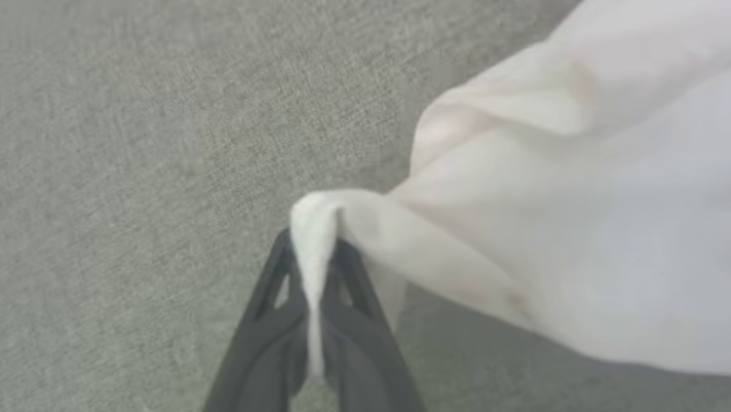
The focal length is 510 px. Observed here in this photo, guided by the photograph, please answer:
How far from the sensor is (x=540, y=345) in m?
0.112

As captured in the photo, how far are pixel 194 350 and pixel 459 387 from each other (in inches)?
2.82

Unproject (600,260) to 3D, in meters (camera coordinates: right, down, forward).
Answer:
(0.044, 0.010, 0.097)

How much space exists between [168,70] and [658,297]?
0.147 m

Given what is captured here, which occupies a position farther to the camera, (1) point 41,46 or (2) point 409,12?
(1) point 41,46

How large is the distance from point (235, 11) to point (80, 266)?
0.095 meters

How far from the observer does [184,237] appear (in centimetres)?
14.4

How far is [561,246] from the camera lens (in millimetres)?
100

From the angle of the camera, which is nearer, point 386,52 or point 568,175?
point 568,175

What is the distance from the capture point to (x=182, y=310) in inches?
5.50

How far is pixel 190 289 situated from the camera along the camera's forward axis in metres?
0.140

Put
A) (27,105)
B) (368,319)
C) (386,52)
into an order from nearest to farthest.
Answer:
1. (368,319)
2. (386,52)
3. (27,105)

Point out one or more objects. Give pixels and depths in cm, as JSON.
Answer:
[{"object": "white sleeve", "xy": [704, 241], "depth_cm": 9.2}]

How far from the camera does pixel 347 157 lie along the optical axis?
133 millimetres

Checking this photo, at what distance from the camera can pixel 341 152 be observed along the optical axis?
5.27 inches

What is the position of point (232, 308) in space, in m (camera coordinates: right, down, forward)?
(-0.036, 0.028, 0.135)

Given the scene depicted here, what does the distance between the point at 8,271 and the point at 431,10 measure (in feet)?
0.537

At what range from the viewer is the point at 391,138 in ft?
0.427
